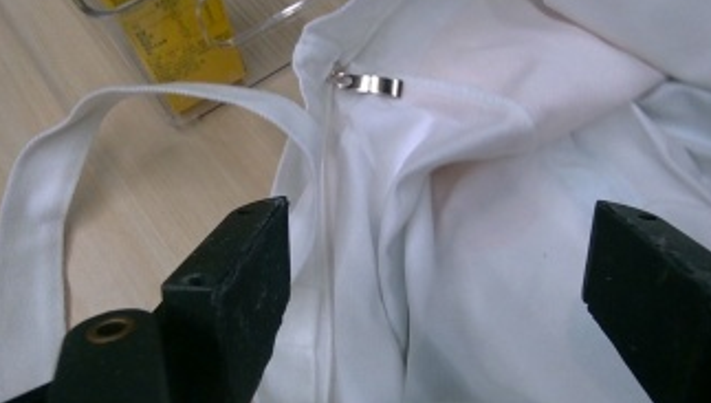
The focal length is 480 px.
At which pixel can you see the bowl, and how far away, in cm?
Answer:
No bowl in this image
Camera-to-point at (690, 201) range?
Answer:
20.4 cm
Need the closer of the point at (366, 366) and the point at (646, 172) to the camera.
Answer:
The point at (366, 366)
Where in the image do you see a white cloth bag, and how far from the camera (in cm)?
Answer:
(540, 161), 22.2 cm
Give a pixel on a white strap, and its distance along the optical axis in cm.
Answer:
(34, 236), 20.6 cm
